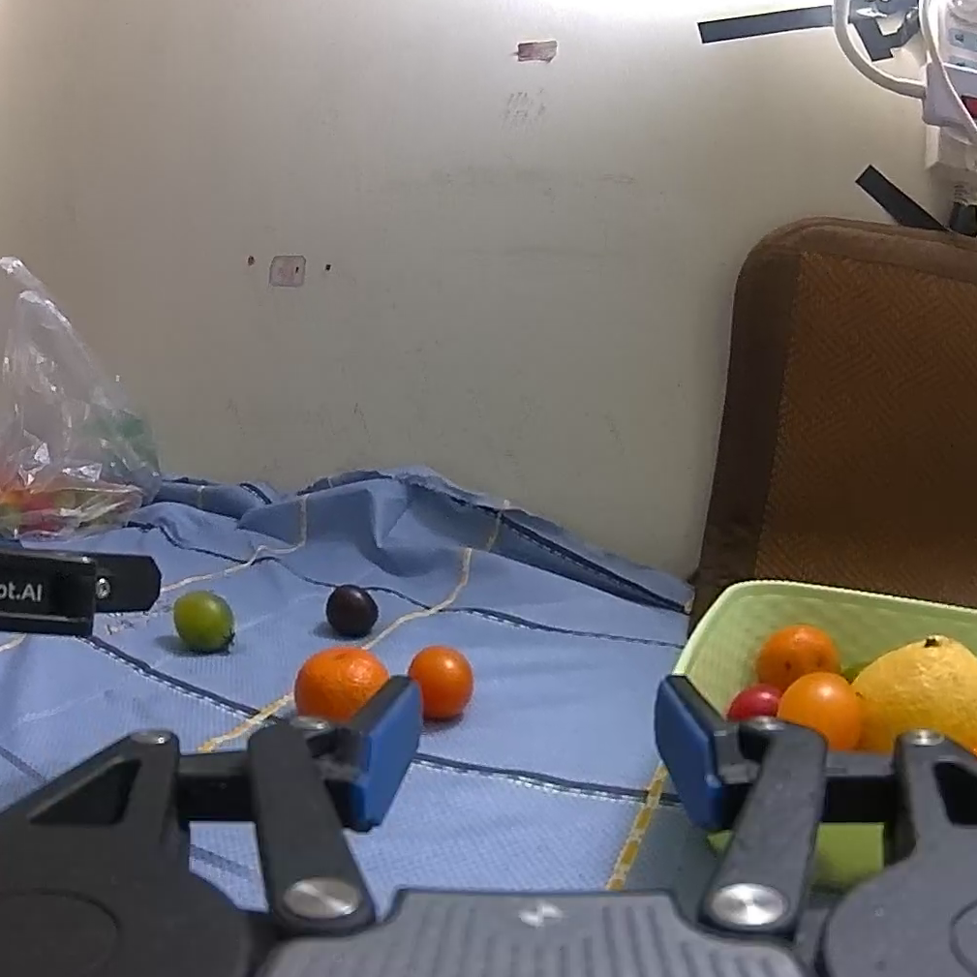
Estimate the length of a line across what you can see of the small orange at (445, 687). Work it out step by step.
Physical span ~ 3.1 cm
Edge pixels: (430, 647), (457, 716)
Span in pixels = sqrt((457 - 430)**2 + (716 - 647)**2) = 74 px
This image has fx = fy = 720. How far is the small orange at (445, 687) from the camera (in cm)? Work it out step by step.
Depth = focal length * physical span / span in pixels = 720 * 3.1 / 74 = 30.2 cm
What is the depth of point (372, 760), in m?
0.096
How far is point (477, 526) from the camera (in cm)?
53.0
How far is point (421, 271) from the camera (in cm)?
52.0
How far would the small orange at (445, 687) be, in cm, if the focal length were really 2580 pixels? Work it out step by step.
Depth = focal length * physical span / span in pixels = 2580 * 3.1 / 74 = 108.1 cm
